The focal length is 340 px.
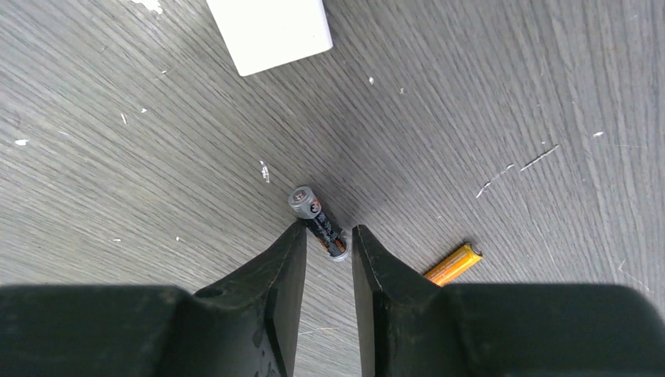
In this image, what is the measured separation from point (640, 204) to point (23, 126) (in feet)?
0.88

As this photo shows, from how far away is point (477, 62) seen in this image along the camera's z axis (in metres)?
0.11

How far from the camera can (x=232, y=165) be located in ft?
0.40

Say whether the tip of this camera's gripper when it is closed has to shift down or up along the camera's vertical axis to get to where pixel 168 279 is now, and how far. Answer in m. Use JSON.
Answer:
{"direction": "down", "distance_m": 0.025}

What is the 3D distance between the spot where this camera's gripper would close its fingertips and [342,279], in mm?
45

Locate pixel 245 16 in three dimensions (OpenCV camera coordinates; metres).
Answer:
(-0.024, -0.047, 0.091)

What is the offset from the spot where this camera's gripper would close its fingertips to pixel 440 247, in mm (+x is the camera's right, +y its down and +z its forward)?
(58, 13, 26)

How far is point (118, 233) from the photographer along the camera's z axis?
136mm

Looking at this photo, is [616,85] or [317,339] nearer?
[616,85]

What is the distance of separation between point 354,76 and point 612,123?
11.2 centimetres

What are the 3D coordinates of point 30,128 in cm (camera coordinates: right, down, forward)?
(-9.3, -1.9, 10.3)

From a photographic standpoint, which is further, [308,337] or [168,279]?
[308,337]

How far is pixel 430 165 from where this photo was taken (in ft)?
0.45

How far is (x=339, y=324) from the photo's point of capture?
0.700 feet

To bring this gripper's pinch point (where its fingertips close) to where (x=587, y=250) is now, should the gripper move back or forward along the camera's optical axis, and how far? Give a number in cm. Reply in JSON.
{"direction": "forward", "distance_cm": 5.1}

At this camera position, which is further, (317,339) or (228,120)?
(317,339)

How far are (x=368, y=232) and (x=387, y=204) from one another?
0.03m

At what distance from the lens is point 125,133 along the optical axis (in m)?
0.11

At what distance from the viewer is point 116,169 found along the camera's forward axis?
0.12 metres

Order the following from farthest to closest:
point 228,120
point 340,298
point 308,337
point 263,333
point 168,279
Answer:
point 308,337 → point 340,298 → point 168,279 → point 228,120 → point 263,333

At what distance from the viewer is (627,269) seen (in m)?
0.22

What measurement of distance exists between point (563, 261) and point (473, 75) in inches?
6.05

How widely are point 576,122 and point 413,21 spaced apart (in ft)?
0.28

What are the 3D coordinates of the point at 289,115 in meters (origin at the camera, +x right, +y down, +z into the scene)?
(-0.015, -0.025, 0.114)

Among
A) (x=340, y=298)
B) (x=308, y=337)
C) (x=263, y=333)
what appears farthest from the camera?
(x=308, y=337)

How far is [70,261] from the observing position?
142 millimetres

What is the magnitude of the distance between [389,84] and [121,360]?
103 millimetres
